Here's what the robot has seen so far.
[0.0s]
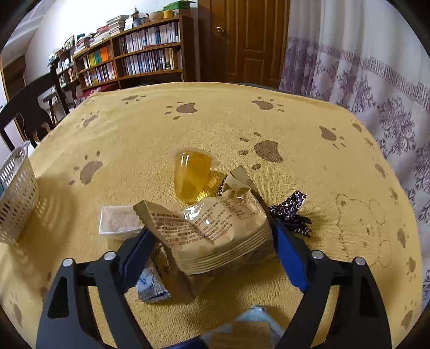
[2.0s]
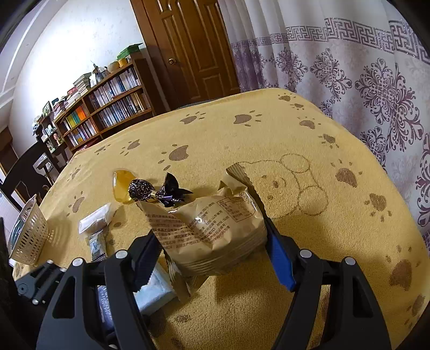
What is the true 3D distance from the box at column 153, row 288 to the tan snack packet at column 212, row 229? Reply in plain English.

The distance is about 0.083 meters.

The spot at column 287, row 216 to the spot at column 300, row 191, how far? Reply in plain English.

It's about 0.035 meters.

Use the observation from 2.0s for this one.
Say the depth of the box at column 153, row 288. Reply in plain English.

It's about 0.109 meters away.

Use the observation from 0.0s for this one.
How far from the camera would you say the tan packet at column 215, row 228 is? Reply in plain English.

I'd say 0.092 meters.

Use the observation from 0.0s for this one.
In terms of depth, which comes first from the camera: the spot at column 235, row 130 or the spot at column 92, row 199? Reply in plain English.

Looks like the spot at column 92, row 199.

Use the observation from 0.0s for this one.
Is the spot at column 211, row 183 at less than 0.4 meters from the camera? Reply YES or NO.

YES

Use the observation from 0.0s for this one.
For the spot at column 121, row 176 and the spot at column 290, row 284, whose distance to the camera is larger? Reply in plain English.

It's the spot at column 121, row 176.

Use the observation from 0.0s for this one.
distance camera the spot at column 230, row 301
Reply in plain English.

It's roughly 0.099 meters from the lens.

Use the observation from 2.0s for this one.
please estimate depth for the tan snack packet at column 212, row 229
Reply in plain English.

Close to 0.090 meters.

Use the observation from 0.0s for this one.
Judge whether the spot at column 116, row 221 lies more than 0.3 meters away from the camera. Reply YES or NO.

NO

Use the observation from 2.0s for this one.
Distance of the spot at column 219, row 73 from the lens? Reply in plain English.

That's 1.368 meters.

